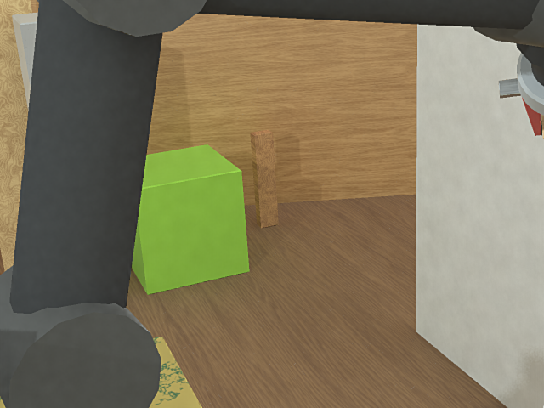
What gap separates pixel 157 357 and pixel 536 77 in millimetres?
385

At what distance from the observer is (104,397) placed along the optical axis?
52.0 cm

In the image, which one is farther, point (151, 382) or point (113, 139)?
point (151, 382)

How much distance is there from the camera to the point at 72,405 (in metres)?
0.51

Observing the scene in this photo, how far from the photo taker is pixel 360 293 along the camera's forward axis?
8.661ft

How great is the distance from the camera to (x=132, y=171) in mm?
510

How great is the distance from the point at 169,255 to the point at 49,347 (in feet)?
7.32

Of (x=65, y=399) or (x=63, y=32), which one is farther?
(x=65, y=399)

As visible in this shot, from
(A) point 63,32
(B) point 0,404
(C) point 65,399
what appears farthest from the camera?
(B) point 0,404

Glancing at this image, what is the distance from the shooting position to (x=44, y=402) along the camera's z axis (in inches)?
19.62

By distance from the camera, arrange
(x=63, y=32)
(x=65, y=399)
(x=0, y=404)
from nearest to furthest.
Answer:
(x=63, y=32)
(x=65, y=399)
(x=0, y=404)

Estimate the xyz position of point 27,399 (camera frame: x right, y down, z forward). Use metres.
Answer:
(-0.154, 0.123, 0.492)

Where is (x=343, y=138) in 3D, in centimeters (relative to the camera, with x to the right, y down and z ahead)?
(31.3, -28.7, 340.7)

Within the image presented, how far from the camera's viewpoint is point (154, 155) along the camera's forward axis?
9.635 ft

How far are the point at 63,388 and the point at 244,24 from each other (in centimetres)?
285.7

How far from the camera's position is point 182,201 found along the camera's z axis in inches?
104.87

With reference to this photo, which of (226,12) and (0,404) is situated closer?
(226,12)

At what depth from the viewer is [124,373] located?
1.715ft

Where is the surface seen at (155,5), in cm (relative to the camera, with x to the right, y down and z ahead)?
(-6.9, -11.8, 46.4)

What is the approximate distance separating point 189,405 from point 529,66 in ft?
1.41

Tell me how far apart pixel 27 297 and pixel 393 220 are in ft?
9.18

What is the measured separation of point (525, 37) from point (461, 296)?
1630 mm

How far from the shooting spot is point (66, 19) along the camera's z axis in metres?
0.47
